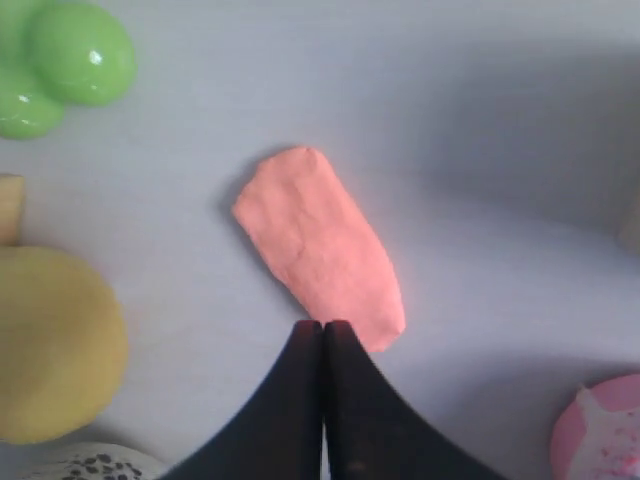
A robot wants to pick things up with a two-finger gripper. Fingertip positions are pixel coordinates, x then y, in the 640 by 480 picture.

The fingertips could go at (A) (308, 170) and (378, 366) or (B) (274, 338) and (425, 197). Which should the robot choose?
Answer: B

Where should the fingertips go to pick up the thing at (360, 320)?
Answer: [[258, 292], [399, 209]]

